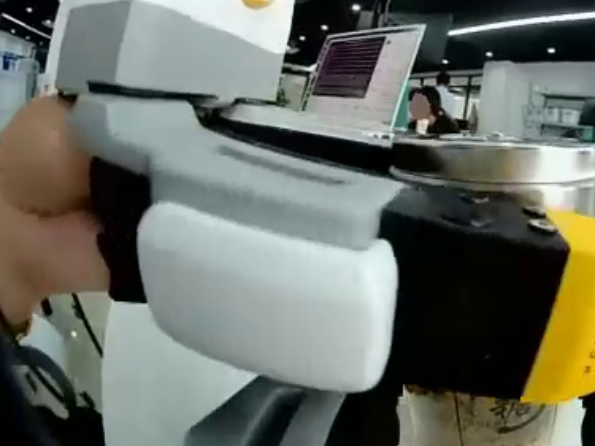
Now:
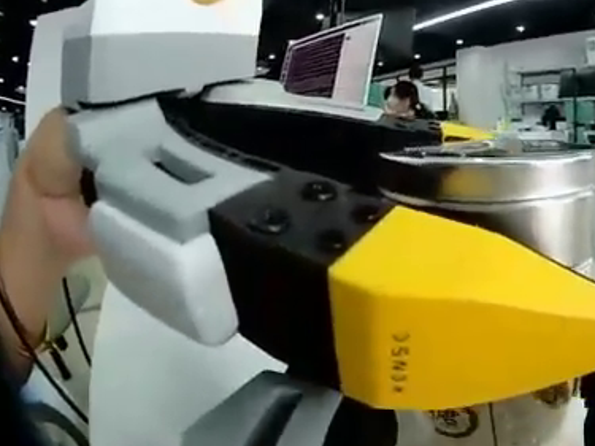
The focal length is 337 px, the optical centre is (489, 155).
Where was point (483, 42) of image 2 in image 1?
[512, 57]
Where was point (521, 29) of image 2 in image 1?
[551, 51]
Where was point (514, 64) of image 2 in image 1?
[540, 84]
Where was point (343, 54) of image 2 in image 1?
[382, 57]
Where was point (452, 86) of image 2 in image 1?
[475, 96]
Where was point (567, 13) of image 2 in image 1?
out of view
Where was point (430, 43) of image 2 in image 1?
[460, 51]
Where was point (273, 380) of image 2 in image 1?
on the gripper
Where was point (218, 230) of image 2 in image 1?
moved
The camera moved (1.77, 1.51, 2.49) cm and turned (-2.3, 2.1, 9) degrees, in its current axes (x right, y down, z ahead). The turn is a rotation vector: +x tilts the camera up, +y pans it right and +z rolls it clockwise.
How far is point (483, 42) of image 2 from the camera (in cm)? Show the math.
Match in image 1: (512, 57)
Lens distortion: small
With the camera's turn undone = (512, 57) rotated by (2.3, -2.1, -9) degrees = (483, 41)
Parallax in y = 41 - 42 = -1 px, too small to triangulate
Depth by eye ≈ 573.9 cm
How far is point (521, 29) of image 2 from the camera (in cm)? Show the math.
Match in image 1: (551, 51)
Lens distortion: too large to triangulate
Depth by eye ≈ 556.4 cm
